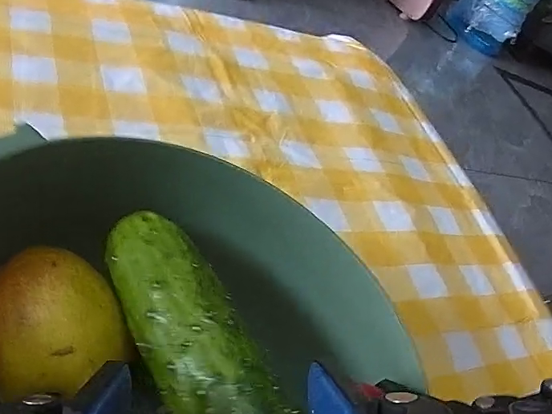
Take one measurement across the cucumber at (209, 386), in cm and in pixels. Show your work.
Real span ≈ 3.8 cm
Edges: (169, 412), (262, 352)
Span in the image = √((262 − 169)² + (412 − 352)²) = 111 px
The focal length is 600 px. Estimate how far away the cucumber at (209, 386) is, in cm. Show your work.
Depth = focal length × real span / span in the image = 600 × 3.8 / 111 = 20.5 cm
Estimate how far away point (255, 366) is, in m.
0.199
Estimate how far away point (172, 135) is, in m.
0.376
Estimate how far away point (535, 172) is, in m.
1.690
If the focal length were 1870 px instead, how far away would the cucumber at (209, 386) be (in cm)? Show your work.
Depth = focal length × real span / span in the image = 1870 × 3.8 / 111 = 64.0 cm
